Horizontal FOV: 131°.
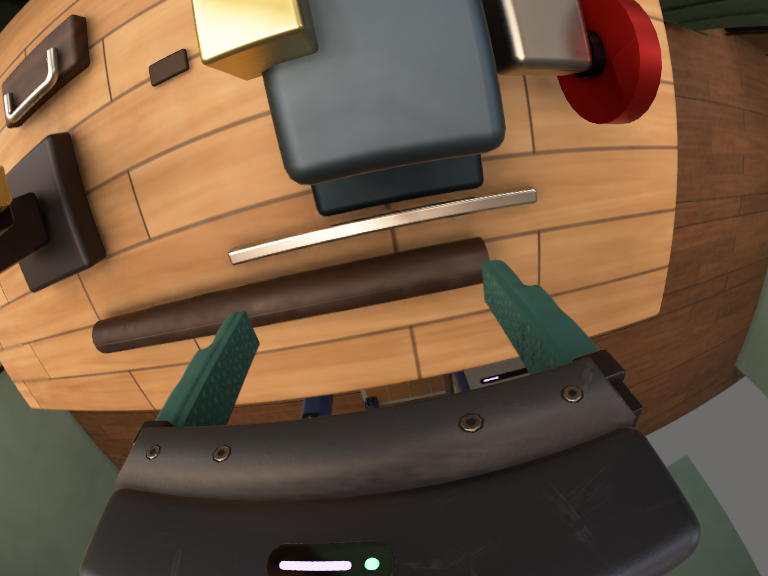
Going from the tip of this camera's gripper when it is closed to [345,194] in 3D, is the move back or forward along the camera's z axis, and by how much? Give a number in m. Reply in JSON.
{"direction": "forward", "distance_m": 0.102}

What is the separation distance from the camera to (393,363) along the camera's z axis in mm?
378

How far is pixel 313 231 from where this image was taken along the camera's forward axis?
291mm

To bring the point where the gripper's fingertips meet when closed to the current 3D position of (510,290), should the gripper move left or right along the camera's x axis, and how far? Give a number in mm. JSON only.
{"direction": "right", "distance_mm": 56}

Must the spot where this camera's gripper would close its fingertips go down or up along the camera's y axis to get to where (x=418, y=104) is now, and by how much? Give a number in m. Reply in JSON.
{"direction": "up", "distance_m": 0.088}

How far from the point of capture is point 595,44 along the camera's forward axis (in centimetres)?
13.9

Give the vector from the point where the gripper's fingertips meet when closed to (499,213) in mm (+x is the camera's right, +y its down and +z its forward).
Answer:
(121, -80, 154)

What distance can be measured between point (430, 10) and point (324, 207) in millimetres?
171

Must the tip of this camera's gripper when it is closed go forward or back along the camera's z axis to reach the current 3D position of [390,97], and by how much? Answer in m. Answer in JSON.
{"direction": "back", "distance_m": 0.023}

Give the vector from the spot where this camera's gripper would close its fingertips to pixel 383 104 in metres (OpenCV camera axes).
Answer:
(0.009, -0.087, -0.022)

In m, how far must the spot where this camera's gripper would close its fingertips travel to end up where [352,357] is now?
0.23

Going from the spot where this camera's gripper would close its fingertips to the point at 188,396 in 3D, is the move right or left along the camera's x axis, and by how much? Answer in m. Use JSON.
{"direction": "left", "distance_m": 0.057}

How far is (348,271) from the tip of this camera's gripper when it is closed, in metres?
0.14

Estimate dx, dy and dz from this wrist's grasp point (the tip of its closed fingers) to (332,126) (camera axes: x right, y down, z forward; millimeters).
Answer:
(-13, -78, -19)

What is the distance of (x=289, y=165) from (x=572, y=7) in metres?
0.19

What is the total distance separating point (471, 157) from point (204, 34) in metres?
0.21

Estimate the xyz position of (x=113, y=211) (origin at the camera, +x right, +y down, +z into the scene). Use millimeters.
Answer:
(-296, -84, 279)

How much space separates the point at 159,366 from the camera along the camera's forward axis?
1.215 ft

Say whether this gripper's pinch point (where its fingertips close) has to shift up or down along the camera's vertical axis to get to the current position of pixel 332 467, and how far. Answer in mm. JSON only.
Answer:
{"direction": "down", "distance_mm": 23}

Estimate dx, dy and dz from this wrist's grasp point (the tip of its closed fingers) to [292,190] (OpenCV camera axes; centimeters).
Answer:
(-7.4, -9.6, 13.6)
